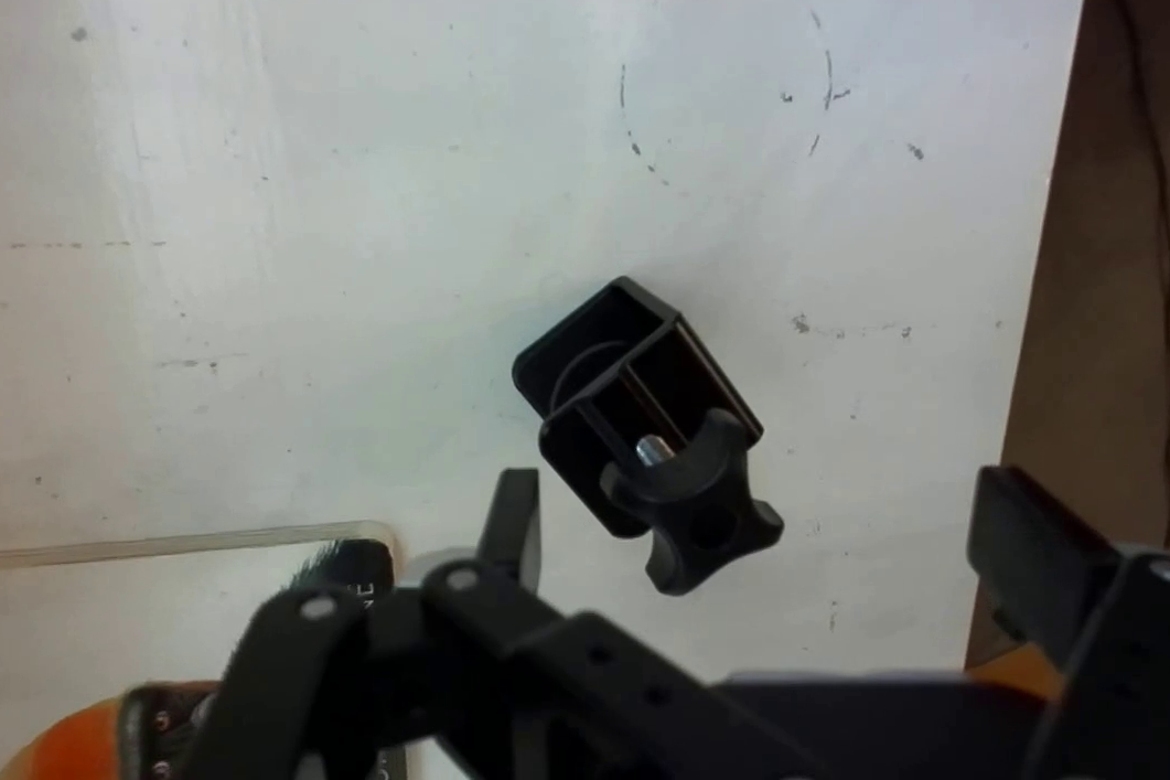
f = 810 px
The clamp at (x=646, y=412) appears at a camera distance of 0.218 m.
The segment joining the book at (x=174, y=602) and the clamp at (x=646, y=412) has a length of 0.179 m.
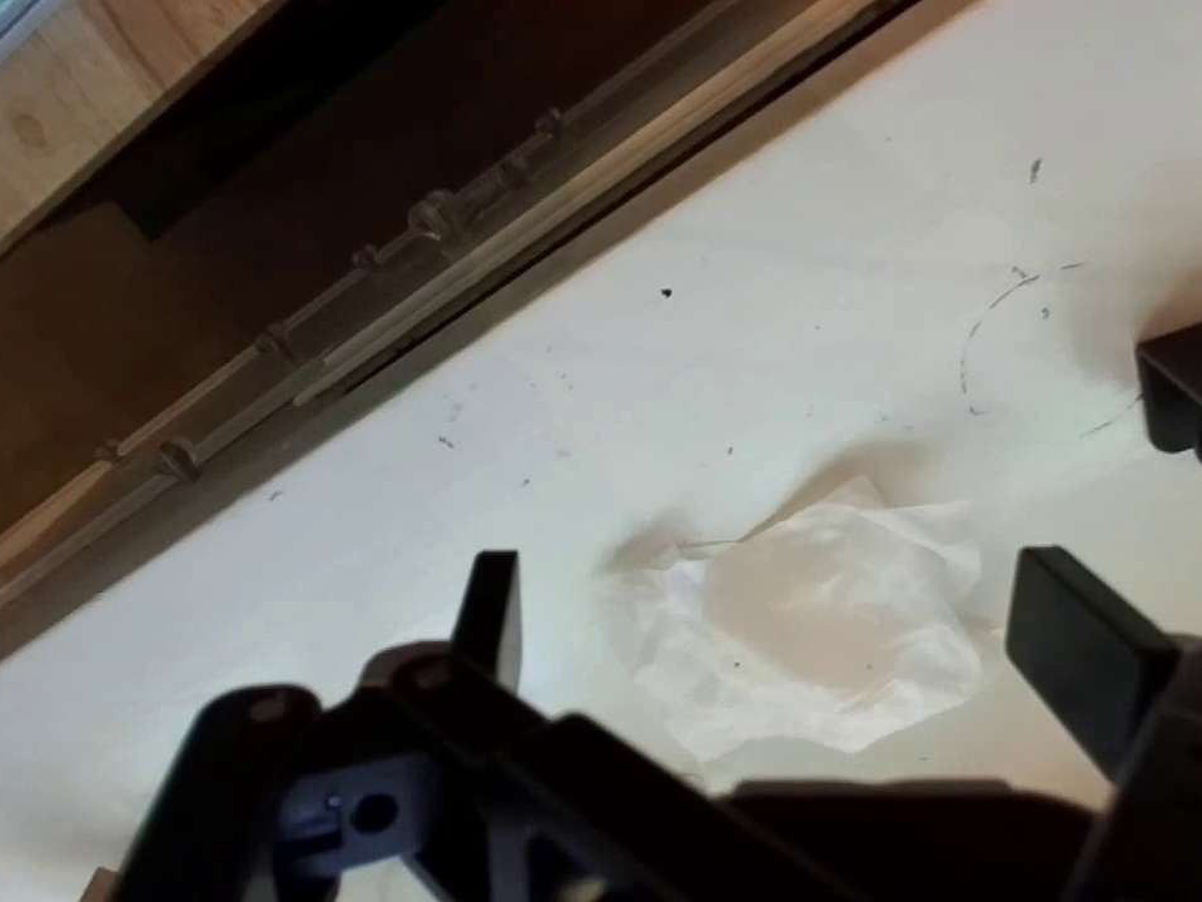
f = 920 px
The crumpled white tissue at (x=820, y=615) appears at a camera distance of 0.387 m.
